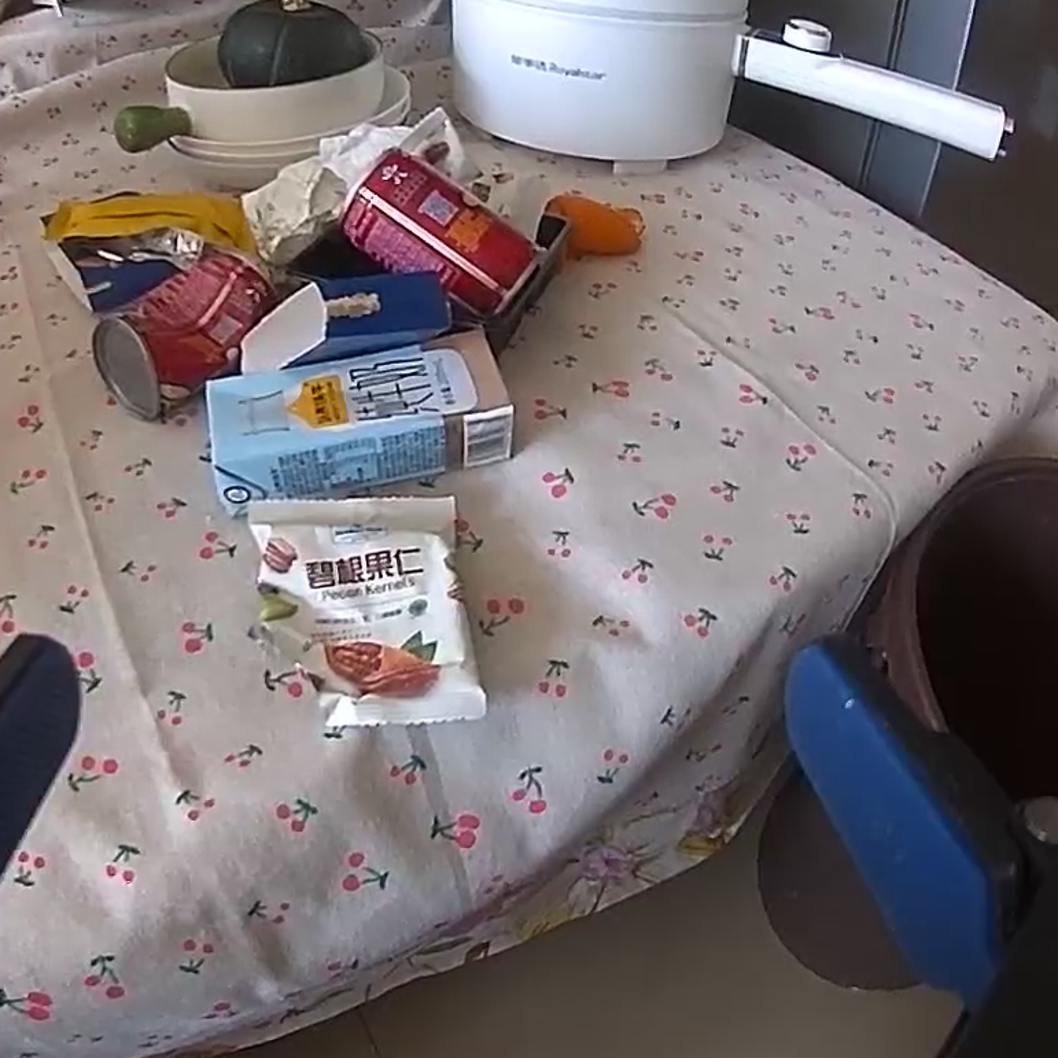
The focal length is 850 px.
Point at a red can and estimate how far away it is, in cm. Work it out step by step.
Position in the image: (409, 216)
Edge pixels: (361, 184), (511, 292)
Size in pixels = √((511 - 361)² + (292 - 184)²) = 185 px
Real size ≈ 8.2 cm
Distance = focal length · real size / size in pixels = 850 · 8.2 / 185 = 37.7 cm
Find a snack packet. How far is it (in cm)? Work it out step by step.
Position in the image: (364, 600)
Edge pixels: (261, 622), (462, 601)
Size in pixels = √((462 - 261)² + (622 - 601)²) = 202 px
Real size ≈ 7.1 cm
Distance = focal length · real size / size in pixels = 850 · 7.1 / 202 = 29.9 cm
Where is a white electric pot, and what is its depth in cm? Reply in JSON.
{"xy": [600, 11], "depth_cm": 49.3}
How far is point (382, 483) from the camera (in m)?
0.339
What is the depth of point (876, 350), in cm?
40.9
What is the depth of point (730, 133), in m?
0.650
